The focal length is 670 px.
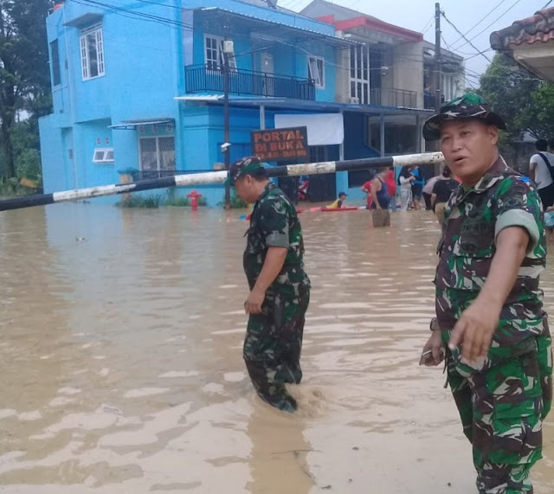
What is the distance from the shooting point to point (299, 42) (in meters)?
27.2

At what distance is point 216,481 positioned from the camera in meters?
3.21

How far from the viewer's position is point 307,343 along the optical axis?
5.45m

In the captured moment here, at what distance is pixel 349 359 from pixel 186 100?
775 inches

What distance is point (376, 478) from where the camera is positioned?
3.17 meters

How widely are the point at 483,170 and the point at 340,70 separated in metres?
28.0

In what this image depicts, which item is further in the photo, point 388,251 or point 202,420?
point 388,251

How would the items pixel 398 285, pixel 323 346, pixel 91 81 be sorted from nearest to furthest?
pixel 323 346 → pixel 398 285 → pixel 91 81

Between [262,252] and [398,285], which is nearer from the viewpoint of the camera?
[262,252]

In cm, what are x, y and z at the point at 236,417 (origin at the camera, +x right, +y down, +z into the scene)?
(-24, 102, 399)

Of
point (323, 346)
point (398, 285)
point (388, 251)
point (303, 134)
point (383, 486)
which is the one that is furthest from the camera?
point (303, 134)

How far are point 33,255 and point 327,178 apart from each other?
15.9 meters

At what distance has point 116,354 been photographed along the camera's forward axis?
525 centimetres

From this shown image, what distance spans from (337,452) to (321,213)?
15043 millimetres

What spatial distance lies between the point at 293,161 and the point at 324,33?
8.33m

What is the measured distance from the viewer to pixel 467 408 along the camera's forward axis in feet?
8.31

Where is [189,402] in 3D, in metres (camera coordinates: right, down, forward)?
(-0.56, 0.99, 4.23)

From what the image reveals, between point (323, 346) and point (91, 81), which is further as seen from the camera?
point (91, 81)

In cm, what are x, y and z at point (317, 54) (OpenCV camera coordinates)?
(170, -815, 2817)

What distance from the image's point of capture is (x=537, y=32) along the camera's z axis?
647 centimetres

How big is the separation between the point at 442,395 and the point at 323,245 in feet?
24.5

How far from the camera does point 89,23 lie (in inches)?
1043

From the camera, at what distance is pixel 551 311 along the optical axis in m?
6.21
